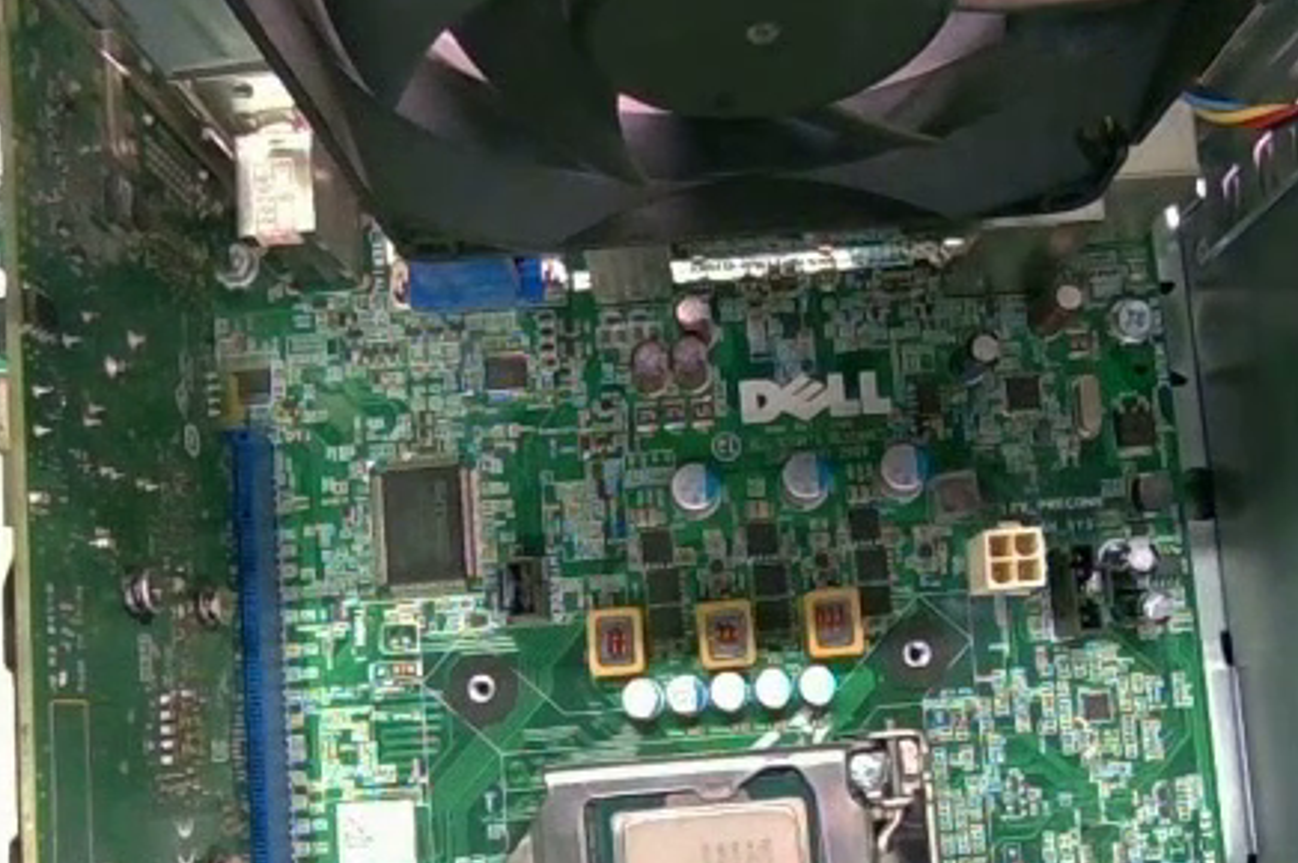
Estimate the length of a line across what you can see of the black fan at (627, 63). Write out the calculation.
Actual span ≈ 9.4 cm
Opposite edges: (278, 63), (1204, 63)
Span in the image = 1204 − 278 = 926 px
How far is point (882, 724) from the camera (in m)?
0.202
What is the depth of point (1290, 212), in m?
0.180
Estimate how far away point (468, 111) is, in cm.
14.0
